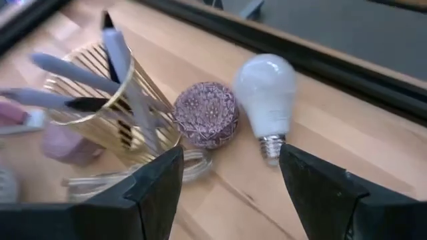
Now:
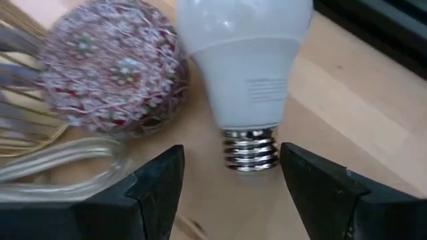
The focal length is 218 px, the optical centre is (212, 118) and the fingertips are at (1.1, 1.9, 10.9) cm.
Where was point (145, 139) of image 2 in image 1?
[219, 147]
